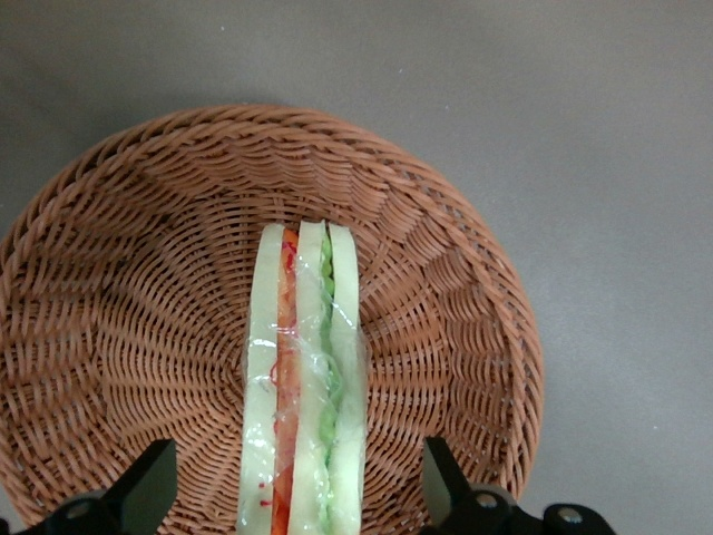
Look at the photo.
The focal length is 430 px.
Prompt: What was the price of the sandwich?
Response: The photo cannot show its price.

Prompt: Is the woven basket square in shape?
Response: No, the basket is round.

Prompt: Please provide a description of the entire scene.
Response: A plastic-wrapped sandwich with white bread and layers of red and green filling lies in a round, brown wicker basket. The basket rests on a plain grey surface. Two dark gripper fingers are visible at the bottom of the image.

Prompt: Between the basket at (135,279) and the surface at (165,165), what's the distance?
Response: 73 millimeters.

